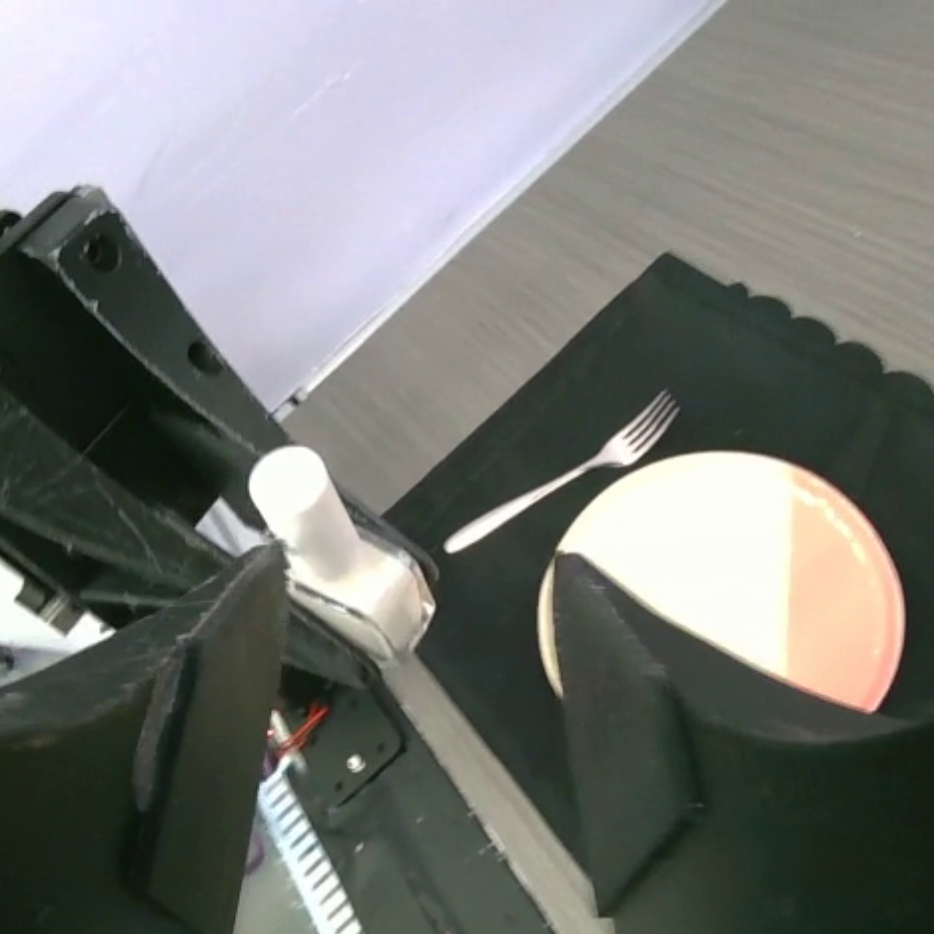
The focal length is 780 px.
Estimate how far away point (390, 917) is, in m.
0.482
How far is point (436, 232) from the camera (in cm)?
79.2
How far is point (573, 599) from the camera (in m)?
0.121
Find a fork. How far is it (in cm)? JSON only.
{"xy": [633, 440], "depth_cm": 55.4}
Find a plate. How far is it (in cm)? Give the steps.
Location: (739, 547)
Opposite edges: (617, 482), (902, 633)
Span in pixels = √((902 - 617)² + (633 - 482)²) = 323 px
True span ≈ 18.9 cm
Depth = focal length × true span / span in pixels = 780 × 18.9 / 323 = 45.6 cm
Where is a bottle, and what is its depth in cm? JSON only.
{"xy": [354, 579], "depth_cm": 17.9}
